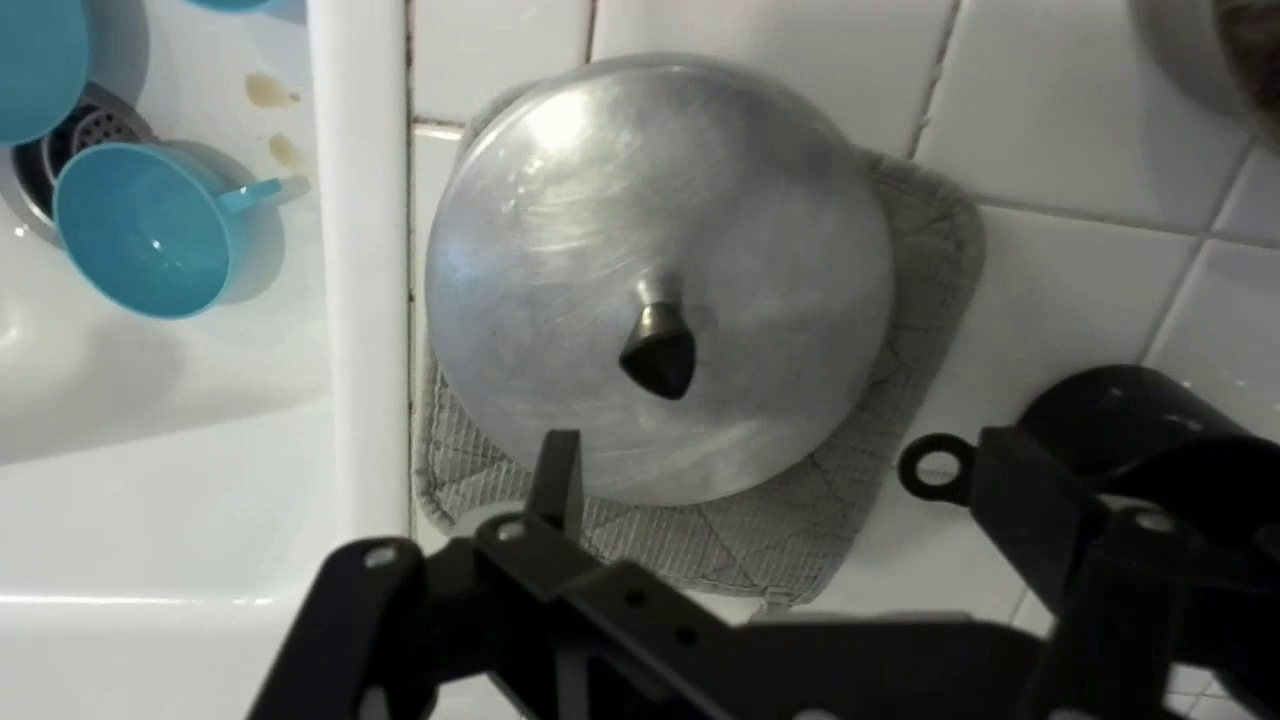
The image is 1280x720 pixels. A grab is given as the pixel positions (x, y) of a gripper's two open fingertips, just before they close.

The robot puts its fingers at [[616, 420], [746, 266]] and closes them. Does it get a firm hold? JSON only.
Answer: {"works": true}

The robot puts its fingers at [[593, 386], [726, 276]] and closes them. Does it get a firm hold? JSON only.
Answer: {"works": true}

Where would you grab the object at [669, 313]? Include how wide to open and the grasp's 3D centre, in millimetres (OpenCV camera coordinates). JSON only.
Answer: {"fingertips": [[585, 349], [724, 326]], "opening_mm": 42, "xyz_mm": [3, -8, 222]}

